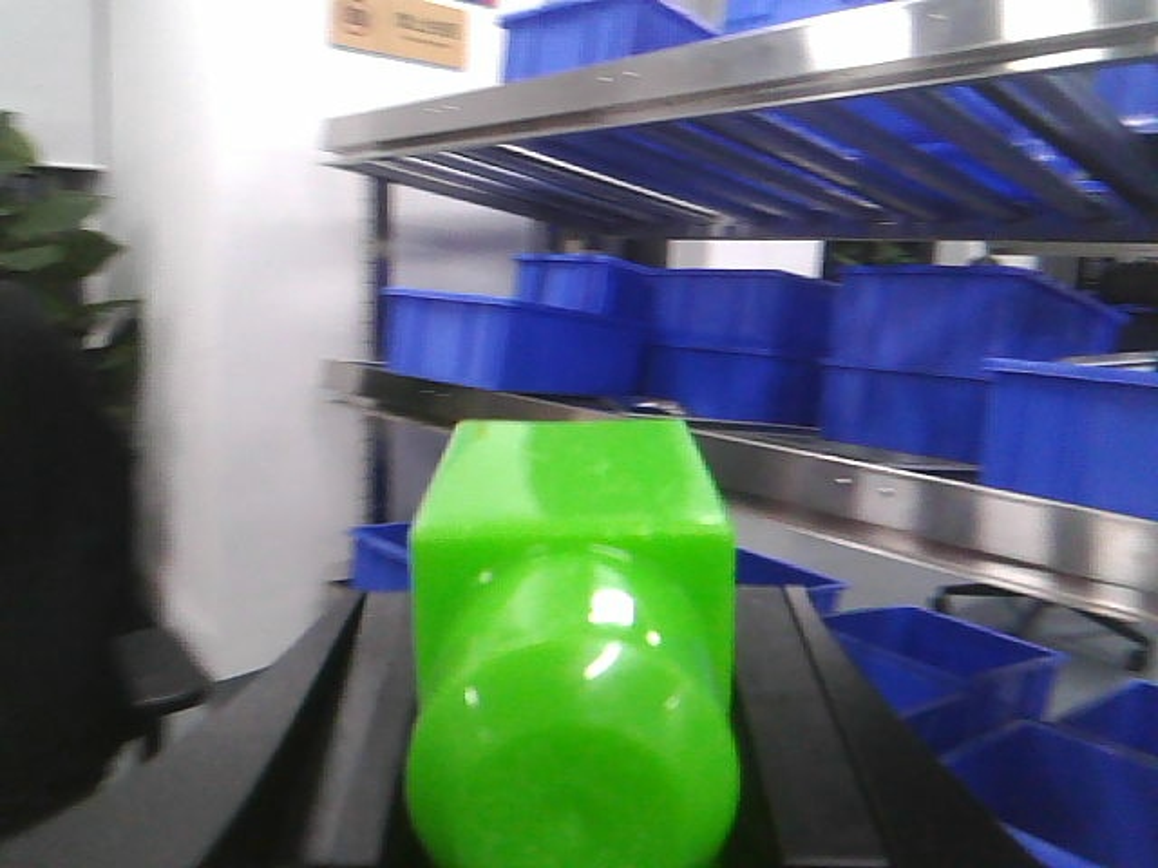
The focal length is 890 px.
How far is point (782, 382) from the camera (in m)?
1.95
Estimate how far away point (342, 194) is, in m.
2.37
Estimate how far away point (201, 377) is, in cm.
234.9
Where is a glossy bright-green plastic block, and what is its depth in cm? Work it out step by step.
Position in the image: (570, 545)
Edge pixels: (415, 643), (733, 643)
Span in the image = 733 - 415 = 318 px
Real span ≈ 3.2 cm
Distance from the camera = focal length · real span / span in the image = 890 · 3.2 / 318 = 9.0 cm
